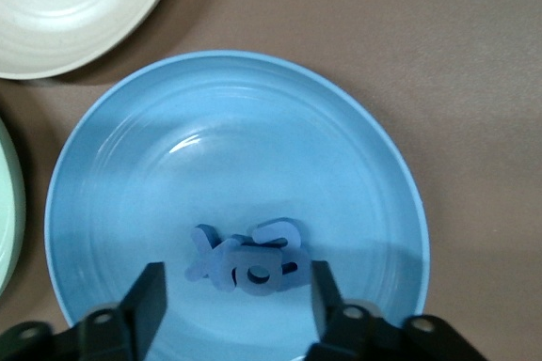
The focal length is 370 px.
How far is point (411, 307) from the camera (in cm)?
16.6
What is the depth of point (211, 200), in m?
0.196
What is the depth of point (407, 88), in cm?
18.4
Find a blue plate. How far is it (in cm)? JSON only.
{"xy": [241, 132], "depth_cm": 19.0}
